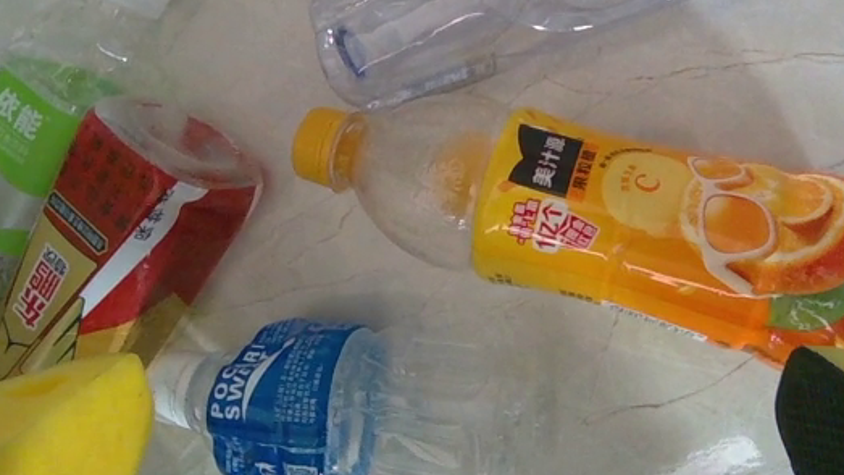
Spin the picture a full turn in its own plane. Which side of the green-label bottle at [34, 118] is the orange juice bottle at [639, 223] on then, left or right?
Right.
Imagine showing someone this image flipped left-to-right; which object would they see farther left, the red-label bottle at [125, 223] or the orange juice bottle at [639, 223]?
The orange juice bottle.
